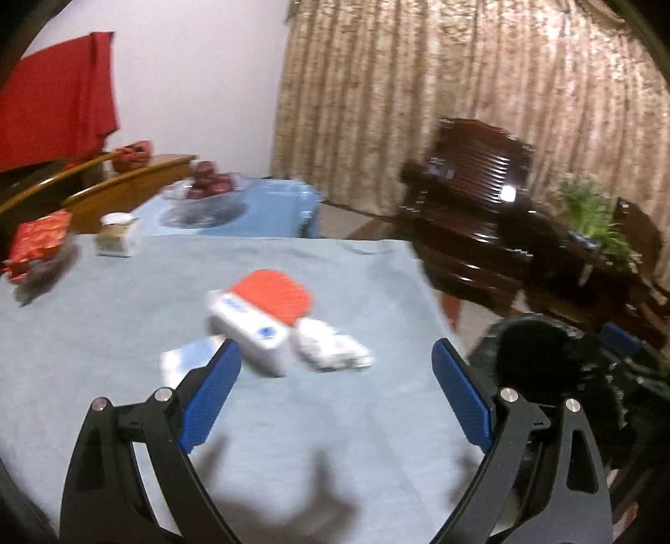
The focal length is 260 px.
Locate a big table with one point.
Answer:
(104,334)

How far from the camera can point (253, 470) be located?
17.3 cm

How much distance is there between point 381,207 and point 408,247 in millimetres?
1762

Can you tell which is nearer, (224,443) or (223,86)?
(224,443)

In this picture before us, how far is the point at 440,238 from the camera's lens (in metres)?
1.220

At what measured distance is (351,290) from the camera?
41.0cm

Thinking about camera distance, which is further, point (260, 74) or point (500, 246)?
point (260, 74)

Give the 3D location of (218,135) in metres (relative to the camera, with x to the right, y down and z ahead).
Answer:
(-0.943, -1.104, 1.667)

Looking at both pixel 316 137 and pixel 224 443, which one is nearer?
pixel 224 443

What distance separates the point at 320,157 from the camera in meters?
2.161

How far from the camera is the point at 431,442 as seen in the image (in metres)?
0.210

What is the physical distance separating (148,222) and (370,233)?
4.957ft

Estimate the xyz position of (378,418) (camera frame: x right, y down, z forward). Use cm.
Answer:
(4.3, 14.8, 23.6)

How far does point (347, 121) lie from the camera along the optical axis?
191.3 cm

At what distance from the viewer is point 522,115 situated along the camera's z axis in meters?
1.230

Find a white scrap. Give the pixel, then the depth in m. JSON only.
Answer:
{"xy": [184, 363], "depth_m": 0.201}

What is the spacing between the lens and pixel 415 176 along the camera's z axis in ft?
3.819

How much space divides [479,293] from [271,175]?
2.204m

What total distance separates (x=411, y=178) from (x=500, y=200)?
0.758 meters
